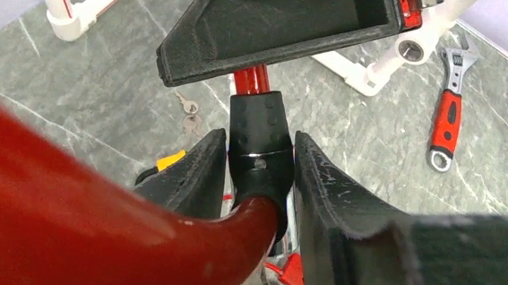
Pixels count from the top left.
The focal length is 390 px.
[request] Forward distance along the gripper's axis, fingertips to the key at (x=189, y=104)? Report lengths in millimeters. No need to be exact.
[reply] 220
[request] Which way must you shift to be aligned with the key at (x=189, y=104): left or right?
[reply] left
